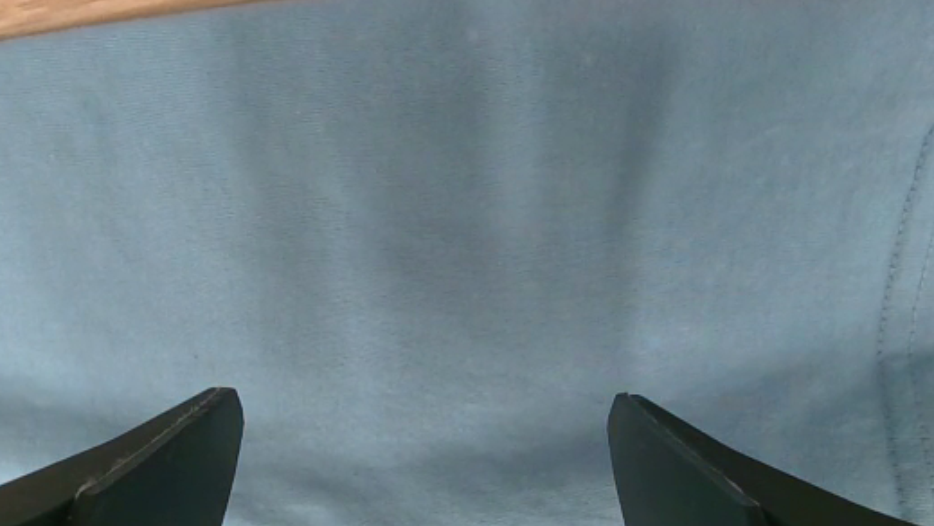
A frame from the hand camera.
(1) Euclidean distance, fingertips → the cloth at (436, 217)? (in inches)
Solution: Approximately 2.0 inches.
